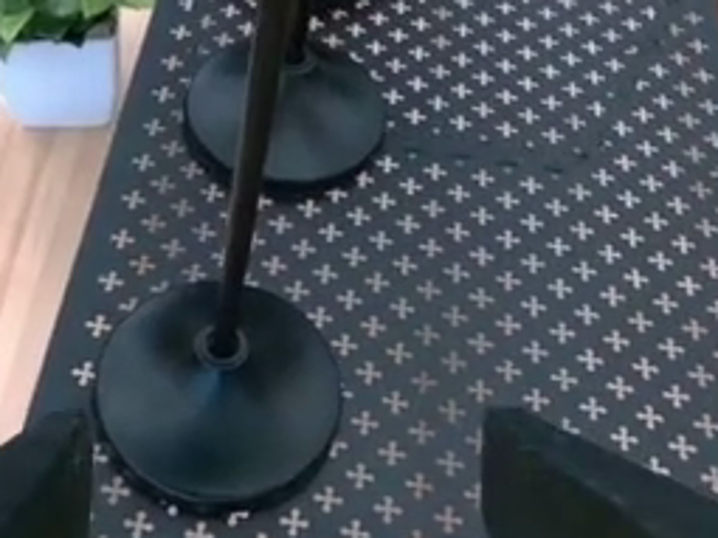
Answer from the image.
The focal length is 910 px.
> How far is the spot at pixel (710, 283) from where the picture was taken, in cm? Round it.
30 centimeters
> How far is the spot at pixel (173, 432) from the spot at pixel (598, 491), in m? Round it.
0.16 meters
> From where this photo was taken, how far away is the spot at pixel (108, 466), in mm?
236 millimeters
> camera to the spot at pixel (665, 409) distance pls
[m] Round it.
0.28 meters
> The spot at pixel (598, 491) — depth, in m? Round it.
0.08 meters
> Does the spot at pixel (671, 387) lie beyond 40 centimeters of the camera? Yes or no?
No
